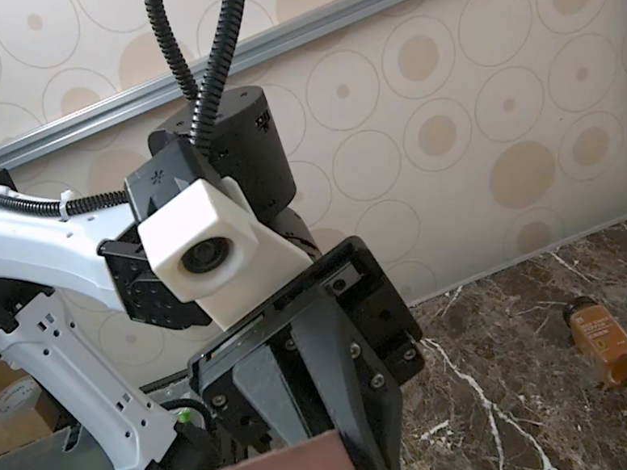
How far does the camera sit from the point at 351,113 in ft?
2.553

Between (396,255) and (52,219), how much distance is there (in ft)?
1.913

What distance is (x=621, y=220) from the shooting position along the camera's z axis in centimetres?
83.9

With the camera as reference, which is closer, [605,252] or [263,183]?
[263,183]

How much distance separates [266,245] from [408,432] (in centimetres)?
50.2

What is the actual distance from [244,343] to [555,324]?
0.594 metres

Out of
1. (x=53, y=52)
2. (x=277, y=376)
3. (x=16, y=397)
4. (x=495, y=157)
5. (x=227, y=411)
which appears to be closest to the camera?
(x=277, y=376)

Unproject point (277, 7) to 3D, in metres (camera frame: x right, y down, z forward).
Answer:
(-0.047, -0.279, 0.708)

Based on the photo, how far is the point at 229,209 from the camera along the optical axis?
0.196 meters

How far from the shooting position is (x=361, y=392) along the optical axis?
0.764ft

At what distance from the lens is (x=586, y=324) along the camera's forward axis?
643 mm

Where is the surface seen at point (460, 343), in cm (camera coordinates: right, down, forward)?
(20.1, 13.9, 74.9)

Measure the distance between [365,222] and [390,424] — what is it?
0.631m

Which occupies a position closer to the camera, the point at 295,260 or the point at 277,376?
the point at 277,376

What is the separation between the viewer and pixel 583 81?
2.642 feet

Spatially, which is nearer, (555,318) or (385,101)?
(555,318)

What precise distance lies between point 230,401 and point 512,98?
2.283 feet

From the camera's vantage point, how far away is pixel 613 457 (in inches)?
21.67

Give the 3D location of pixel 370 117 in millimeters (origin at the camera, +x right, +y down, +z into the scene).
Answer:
(82, -159, 783)

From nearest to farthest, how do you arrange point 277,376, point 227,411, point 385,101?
point 277,376
point 227,411
point 385,101

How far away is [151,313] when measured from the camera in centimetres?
35.7

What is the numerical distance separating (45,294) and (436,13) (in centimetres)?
58.3

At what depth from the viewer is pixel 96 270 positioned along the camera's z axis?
14.54 inches
